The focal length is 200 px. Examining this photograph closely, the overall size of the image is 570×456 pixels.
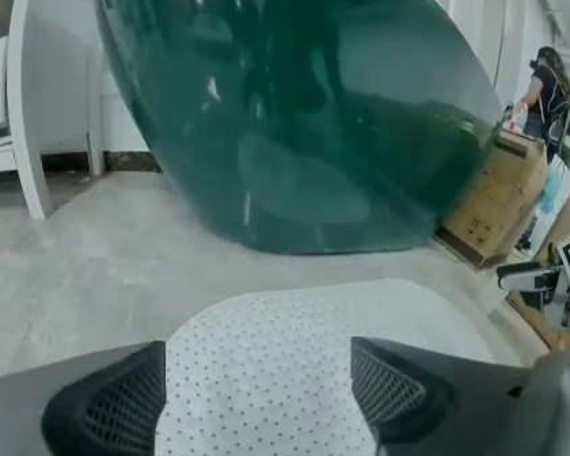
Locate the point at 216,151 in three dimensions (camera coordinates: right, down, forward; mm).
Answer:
(-100, -117, 288)

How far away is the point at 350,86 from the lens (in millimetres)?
257

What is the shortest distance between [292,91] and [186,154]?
0.184 meters

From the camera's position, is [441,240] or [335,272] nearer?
[335,272]

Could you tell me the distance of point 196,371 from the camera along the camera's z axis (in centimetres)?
20.0

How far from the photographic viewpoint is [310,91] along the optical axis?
24.9cm

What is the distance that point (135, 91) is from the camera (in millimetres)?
236

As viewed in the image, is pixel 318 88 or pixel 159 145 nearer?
pixel 318 88

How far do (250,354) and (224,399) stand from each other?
0.068 meters

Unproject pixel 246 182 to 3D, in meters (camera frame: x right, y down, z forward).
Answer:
(-0.062, -0.075, 0.328)

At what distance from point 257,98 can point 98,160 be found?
88.1cm

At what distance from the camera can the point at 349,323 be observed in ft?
1.075

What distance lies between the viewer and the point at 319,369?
243mm

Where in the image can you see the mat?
(273, 440)

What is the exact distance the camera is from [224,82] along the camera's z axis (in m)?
0.221

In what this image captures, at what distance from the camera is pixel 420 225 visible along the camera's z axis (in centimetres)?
56.6

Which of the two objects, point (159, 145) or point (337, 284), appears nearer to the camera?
point (159, 145)

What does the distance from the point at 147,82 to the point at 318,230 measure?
15.65 inches
